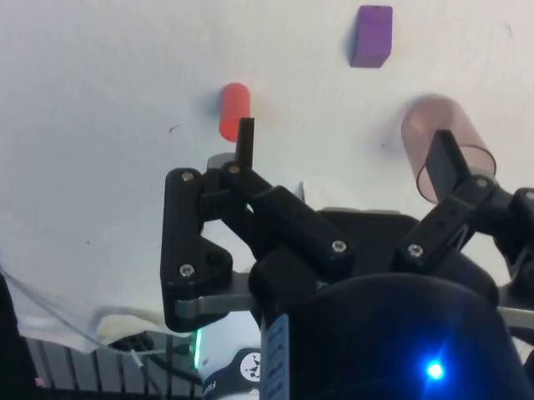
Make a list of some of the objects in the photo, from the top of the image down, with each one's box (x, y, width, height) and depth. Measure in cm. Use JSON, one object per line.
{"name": "purple block", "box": [350, 6, 43, 62], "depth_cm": 44.5}
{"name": "red cylinder", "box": [219, 82, 31, 60], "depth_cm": 46.8}
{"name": "clear pink plastic cup", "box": [401, 96, 95, 106], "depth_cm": 50.3}

